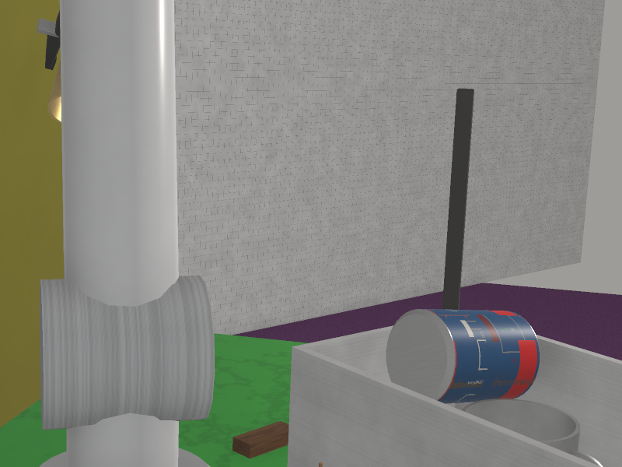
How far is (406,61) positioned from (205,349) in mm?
4168

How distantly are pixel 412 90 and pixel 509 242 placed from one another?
1.190 metres

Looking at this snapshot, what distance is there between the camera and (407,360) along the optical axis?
791mm

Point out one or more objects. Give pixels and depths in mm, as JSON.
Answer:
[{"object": "can", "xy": [463, 354], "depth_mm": 765}]

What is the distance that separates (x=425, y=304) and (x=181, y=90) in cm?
171.4

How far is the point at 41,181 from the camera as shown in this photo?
45.45 inches

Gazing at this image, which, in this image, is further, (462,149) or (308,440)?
(462,149)

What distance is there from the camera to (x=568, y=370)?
0.841 metres

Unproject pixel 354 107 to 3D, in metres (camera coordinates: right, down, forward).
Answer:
(0.194, -0.568, 4.568)

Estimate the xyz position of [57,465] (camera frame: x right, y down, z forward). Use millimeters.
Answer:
(-193, 177, 774)

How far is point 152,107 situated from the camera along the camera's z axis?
716mm

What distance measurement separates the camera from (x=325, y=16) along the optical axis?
4.362m

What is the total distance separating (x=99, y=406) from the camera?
696 millimetres

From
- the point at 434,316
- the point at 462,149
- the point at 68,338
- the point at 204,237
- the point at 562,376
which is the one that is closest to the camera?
the point at 68,338

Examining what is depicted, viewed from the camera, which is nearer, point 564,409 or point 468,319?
point 468,319

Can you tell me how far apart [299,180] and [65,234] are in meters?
3.703

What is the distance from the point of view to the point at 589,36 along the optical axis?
5720 millimetres

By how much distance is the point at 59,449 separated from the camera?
2.919 ft
